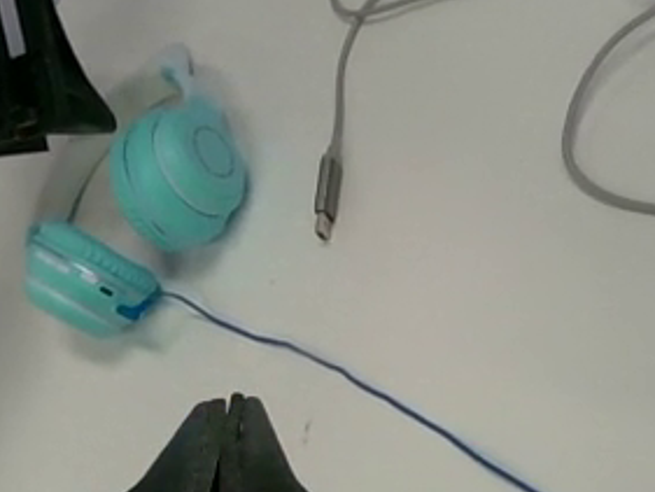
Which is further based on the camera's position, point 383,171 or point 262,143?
point 262,143

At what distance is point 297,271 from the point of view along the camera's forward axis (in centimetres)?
52.2

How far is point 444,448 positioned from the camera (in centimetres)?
42.8

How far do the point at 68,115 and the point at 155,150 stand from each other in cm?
7.3

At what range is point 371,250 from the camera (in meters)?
0.50

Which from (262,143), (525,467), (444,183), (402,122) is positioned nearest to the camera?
(525,467)

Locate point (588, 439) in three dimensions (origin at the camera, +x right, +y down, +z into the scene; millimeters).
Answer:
(109, 82, 391)

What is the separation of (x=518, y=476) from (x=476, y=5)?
0.847 ft

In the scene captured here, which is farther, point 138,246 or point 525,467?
point 138,246

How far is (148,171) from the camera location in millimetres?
523

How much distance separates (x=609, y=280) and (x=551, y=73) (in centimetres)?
11.8

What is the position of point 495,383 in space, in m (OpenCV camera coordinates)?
(0.076, 0.063, 0.426)

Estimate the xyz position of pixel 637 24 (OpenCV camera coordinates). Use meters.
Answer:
(0.143, -0.102, 0.444)

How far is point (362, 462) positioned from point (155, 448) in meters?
0.15

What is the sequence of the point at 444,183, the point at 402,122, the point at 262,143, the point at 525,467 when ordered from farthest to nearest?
the point at 262,143
the point at 402,122
the point at 444,183
the point at 525,467

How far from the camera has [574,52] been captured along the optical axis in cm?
46.9

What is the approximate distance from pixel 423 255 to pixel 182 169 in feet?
0.48

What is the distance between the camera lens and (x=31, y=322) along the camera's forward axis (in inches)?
25.77

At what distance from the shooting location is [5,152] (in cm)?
62.5

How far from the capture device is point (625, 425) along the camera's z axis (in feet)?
1.26

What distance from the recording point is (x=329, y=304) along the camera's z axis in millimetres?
500

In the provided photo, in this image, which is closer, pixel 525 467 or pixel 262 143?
pixel 525 467
